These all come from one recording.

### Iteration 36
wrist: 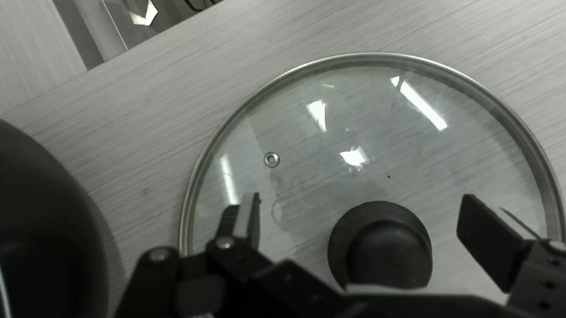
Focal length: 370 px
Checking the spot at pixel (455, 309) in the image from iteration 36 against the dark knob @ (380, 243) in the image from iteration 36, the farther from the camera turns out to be the dark knob @ (380, 243) in the image from iteration 36.
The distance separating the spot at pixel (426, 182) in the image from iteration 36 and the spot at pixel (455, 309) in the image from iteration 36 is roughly 7 inches.

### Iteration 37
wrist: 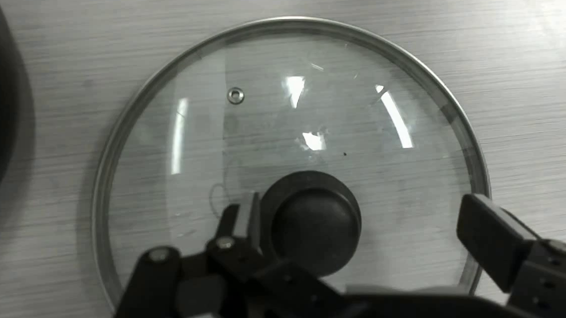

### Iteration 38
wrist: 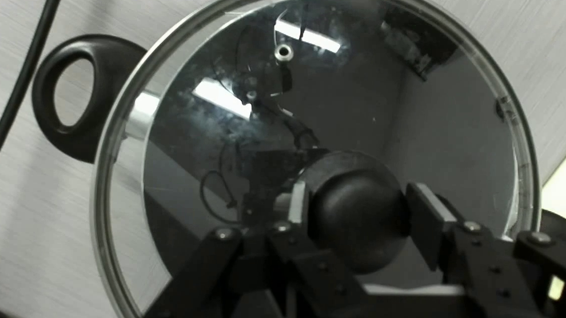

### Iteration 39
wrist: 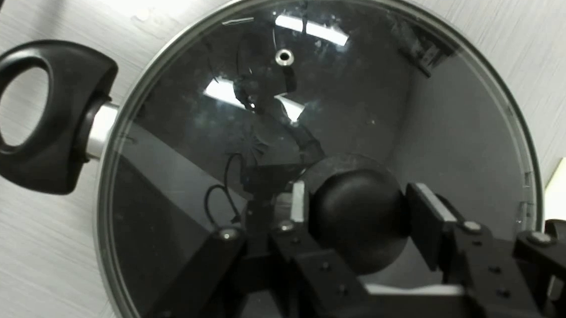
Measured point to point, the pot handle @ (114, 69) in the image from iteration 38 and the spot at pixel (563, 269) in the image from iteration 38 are 9 inches apart.
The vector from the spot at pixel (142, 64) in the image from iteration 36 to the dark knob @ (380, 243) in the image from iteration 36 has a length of 8 inches.
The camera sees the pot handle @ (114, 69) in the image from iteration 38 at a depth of 9 inches.
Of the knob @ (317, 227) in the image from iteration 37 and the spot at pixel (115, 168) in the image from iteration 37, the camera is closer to the knob @ (317, 227) in the image from iteration 37.
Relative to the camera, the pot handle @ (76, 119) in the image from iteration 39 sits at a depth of 8 inches.
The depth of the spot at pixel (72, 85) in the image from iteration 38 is 13 inches.
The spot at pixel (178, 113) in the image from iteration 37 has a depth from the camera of 9 inches.
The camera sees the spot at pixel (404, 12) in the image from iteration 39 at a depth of 8 inches.
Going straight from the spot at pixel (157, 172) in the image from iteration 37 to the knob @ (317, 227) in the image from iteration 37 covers 4 inches.
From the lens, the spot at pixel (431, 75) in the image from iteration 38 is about 9 inches away.
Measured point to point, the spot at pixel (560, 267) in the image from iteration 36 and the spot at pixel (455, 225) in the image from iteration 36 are 6 inches apart.
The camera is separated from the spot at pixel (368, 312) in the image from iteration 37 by 3 inches.
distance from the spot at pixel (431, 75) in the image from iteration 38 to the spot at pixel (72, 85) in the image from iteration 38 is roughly 12 inches
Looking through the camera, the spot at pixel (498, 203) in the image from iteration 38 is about 9 inches away.
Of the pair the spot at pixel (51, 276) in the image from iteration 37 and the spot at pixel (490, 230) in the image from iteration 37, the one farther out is the spot at pixel (51, 276) in the image from iteration 37.
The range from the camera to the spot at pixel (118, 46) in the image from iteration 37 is 9 inches.
